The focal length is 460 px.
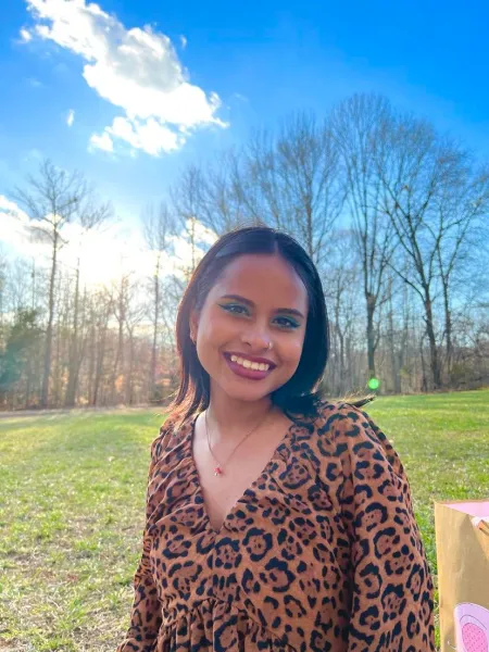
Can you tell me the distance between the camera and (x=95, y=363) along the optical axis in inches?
1185

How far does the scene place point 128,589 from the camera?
340 centimetres

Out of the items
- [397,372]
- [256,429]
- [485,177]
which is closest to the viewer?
[256,429]

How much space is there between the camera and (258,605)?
1.02 meters

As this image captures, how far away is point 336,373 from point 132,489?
26.3 meters

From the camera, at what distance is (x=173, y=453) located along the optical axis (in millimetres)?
1418

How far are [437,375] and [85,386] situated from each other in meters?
22.4

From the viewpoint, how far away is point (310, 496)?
3.53ft

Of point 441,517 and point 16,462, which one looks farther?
point 16,462

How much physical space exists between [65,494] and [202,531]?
5805 mm

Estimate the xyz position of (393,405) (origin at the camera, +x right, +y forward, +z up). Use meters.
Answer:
(4.57, 14.12, -2.44)

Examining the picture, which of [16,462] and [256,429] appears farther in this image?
[16,462]

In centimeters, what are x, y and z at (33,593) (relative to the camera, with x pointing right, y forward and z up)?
(-153, 334, -194)

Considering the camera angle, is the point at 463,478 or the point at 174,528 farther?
the point at 463,478

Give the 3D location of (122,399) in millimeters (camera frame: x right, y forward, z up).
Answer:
(-7281, 27500, -4368)

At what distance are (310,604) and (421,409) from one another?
12.6m

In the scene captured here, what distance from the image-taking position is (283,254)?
129cm

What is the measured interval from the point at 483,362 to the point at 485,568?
24799 millimetres

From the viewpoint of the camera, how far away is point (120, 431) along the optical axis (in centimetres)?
1244

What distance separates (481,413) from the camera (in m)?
10.5

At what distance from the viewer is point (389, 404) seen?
48.2 feet

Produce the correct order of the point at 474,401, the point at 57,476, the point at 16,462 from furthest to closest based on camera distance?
1. the point at 474,401
2. the point at 16,462
3. the point at 57,476

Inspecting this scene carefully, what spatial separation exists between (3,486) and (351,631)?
23.3 feet
